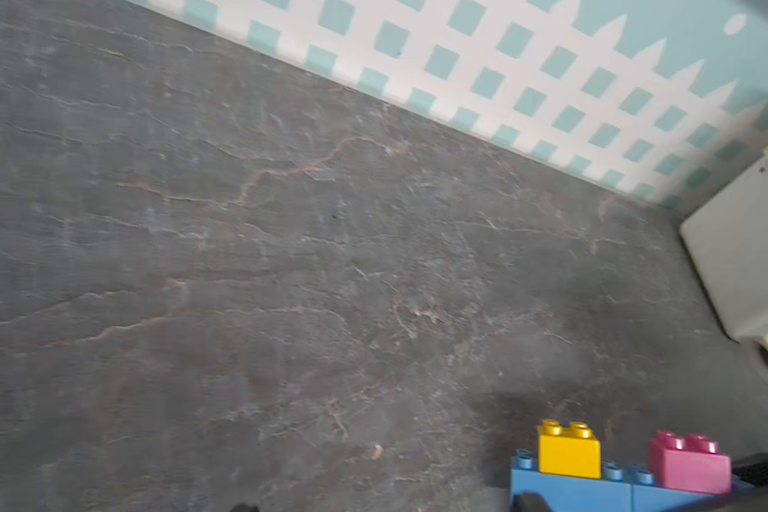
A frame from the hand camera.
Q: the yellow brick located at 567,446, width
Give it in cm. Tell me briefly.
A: 3.3 cm wide.
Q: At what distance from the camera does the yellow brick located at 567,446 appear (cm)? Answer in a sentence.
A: The depth is 26.2 cm.
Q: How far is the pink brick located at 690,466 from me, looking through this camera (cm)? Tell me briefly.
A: Around 25.0 cm.
